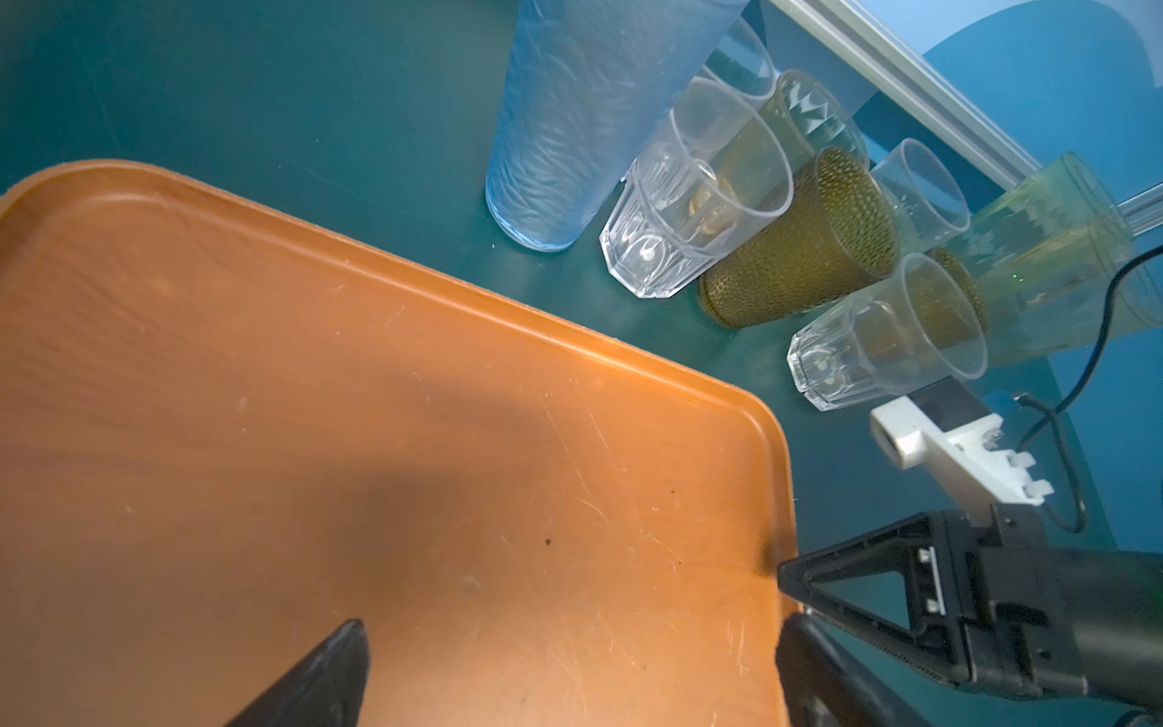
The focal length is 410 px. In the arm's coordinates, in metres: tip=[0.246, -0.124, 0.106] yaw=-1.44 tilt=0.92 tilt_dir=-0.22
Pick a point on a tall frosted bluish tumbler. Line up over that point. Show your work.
Tall frosted bluish tumbler: pixel (603, 59)
Where the gripper would land: (478, 609)
Offset right in the image: about 0.007 m
Offset up in the image: about 0.173 m
Image right, in the arm's axes = (cos(yaw), sin(yaw)) = (cos(-1.44), sin(-1.44)) = (0.130, -0.991)
Image up, in the arm's axes = (-sin(yaw), cos(yaw)) = (0.991, 0.130)
Move = offset right * image right + offset up * image up = 0.007 * (0.130, -0.991) + 0.173 * (0.991, 0.130) = (0.172, 0.016) m
Target = tip + move = (0.246, -0.124) + (0.172, 0.016) = (0.418, -0.108) m
Distance to move = sqrt(0.172^2 + 0.016^2) = 0.173 m
Already lined up (within 0.02 m)? 0.173 >= 0.02, so no
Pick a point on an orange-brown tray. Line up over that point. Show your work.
Orange-brown tray: pixel (304, 437)
Where the gripper would land: (478, 609)
Offset right in the image: about -0.076 m
Offset up in the image: about 0.062 m
Image right, in the arm's axes = (cos(yaw), sin(yaw)) = (cos(-1.44), sin(-1.44)) = (0.130, -0.991)
Image up, in the arm's axes = (-sin(yaw), cos(yaw)) = (0.991, 0.130)
Move = offset right * image right + offset up * image up = -0.076 * (0.130, -0.991) + 0.062 * (0.991, 0.130) = (0.052, 0.083) m
Target = tip + move = (0.246, -0.124) + (0.052, 0.083) = (0.298, -0.041) m
Distance to move = sqrt(0.052^2 + 0.083^2) = 0.098 m
Already lined up (within 0.02 m)? 0.098 >= 0.02, so no
